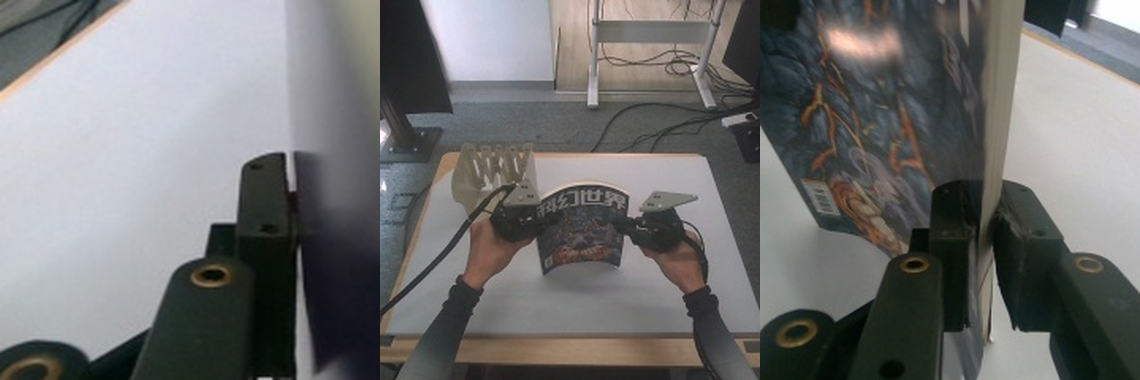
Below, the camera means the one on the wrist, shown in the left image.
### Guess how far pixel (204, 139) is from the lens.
approx. 15 in

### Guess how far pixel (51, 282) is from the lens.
approx. 13 in

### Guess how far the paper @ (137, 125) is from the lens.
approx. 16 in

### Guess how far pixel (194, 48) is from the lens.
approx. 18 in

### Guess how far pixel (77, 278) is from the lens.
approx. 13 in

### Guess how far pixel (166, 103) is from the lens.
approx. 16 in

